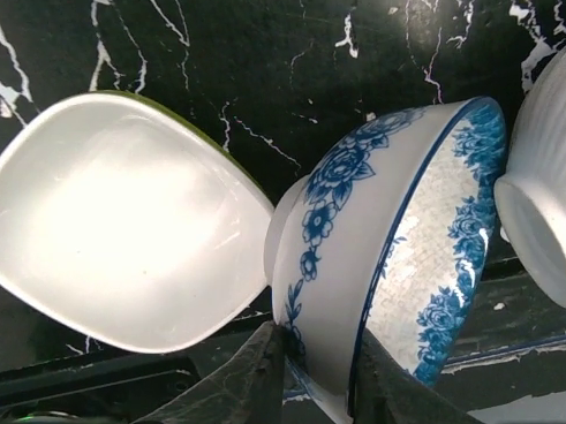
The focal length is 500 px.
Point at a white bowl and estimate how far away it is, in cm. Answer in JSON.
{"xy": [119, 221], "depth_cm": 22.4}
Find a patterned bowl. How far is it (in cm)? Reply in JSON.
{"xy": [386, 216], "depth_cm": 11.8}
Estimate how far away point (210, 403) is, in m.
0.086
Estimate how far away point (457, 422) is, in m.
0.078
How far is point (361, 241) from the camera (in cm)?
12.0
